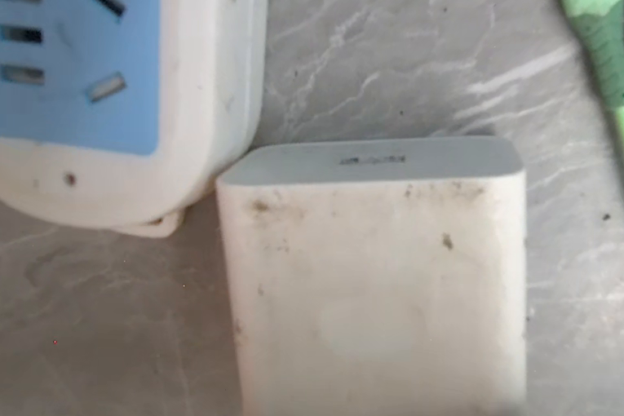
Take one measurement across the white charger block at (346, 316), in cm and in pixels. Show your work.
True size: about 5.1 cm
Edge pixels: (233, 322), (524, 309)
Size in the image = sqrt((524 - 233)^2 + (322 - 309)^2) = 291 px
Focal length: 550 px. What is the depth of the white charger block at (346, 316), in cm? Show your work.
Depth = focal length * true size / size in the image = 550 * 5.1 / 291 = 9.6 cm
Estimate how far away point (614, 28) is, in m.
0.106
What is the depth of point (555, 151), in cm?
11.8
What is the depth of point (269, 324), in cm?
9.6
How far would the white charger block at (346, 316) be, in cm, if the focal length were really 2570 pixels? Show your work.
Depth = focal length * true size / size in the image = 2570 * 5.1 / 291 = 45.0 cm
